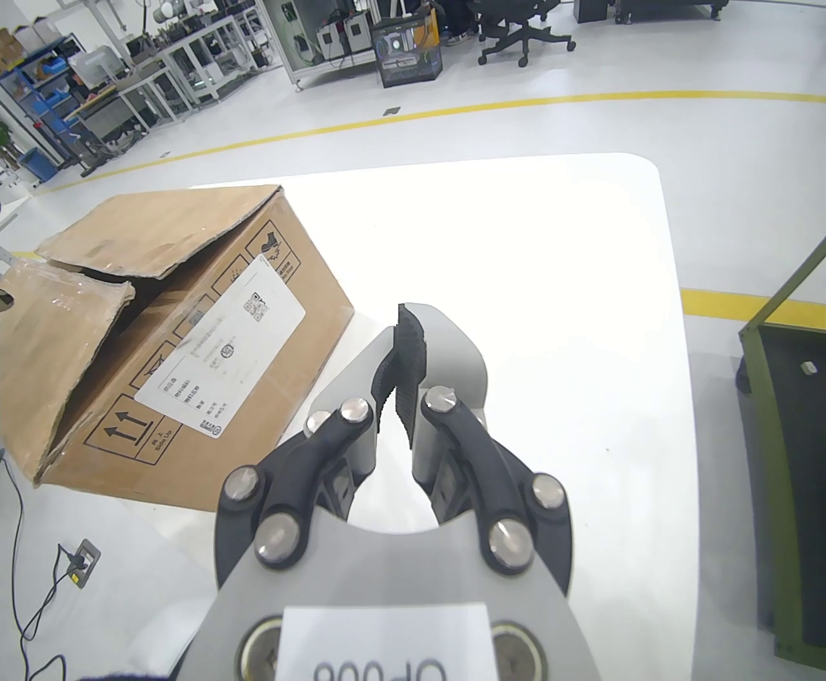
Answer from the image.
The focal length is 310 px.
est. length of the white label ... 12.5 centimetres
